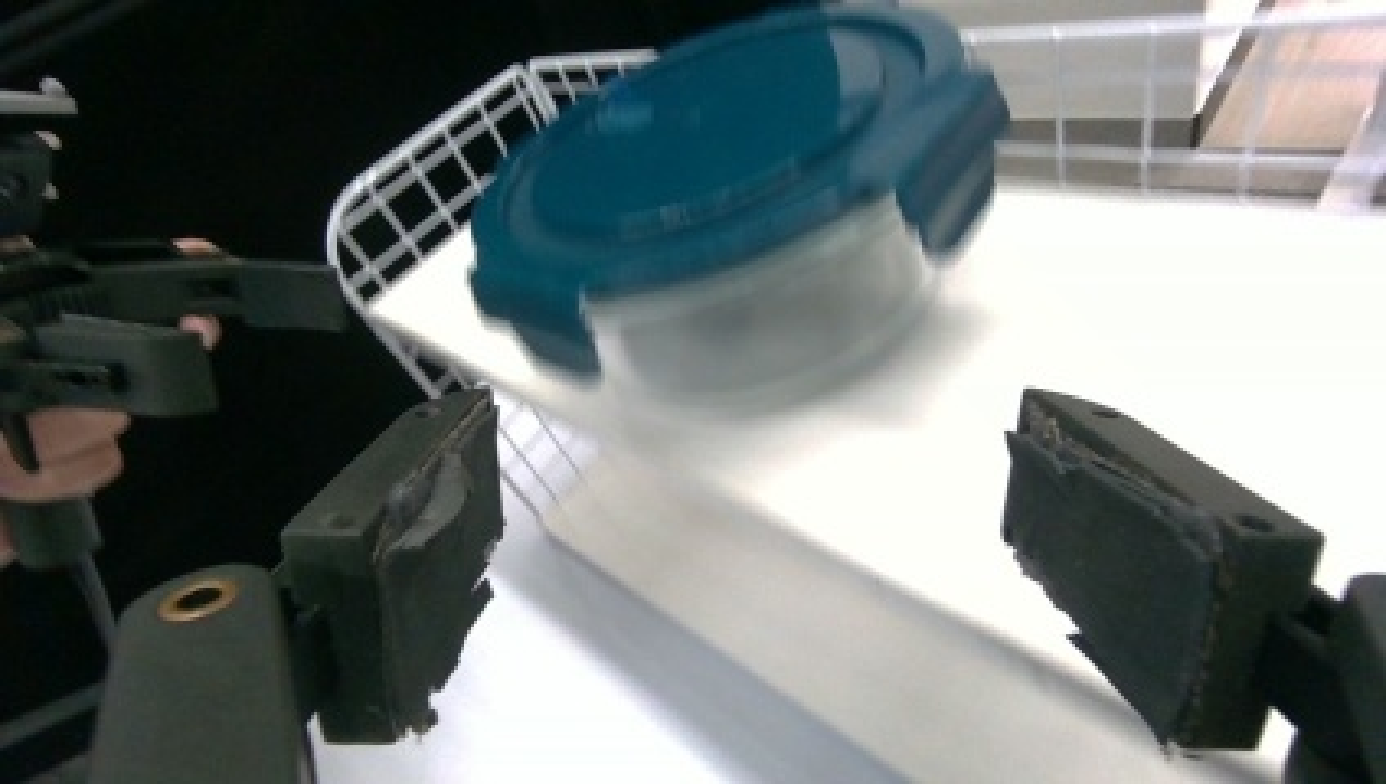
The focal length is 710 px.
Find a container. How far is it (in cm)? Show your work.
Position in the image: (720, 223)
Edges: (520, 335), (994, 85)
Apparent size = √((994 - 520)² + (335 - 85)²) = 536 px
Real size ≈ 13.2 cm
Depth = focal length · real size / apparent size = 710 · 13.2 / 536 = 17.5 cm
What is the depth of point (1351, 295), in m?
0.176
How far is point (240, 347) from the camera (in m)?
1.019
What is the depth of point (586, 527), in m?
0.464
